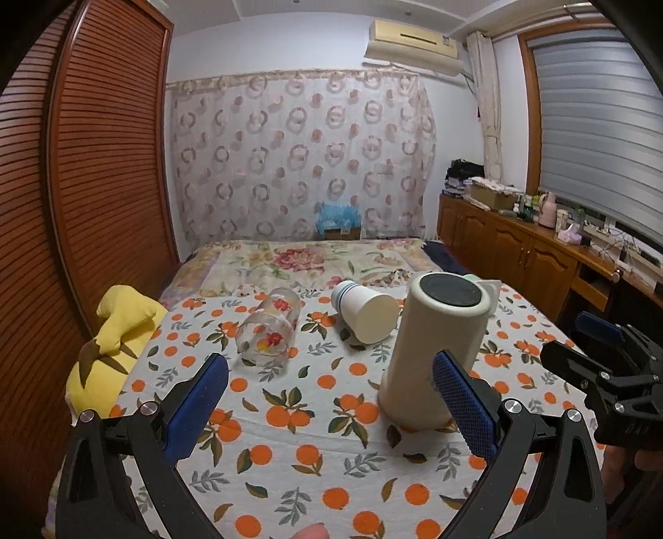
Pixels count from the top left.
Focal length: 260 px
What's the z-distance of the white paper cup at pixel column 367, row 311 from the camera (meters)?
0.306 m.

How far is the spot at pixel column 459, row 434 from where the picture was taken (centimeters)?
19.5 cm.

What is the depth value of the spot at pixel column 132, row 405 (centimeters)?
20.4 cm.

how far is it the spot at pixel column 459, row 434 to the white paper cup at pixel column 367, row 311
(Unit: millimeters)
180 mm.

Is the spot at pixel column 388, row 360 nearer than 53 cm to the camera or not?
Yes.

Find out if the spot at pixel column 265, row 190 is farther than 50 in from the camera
Yes.

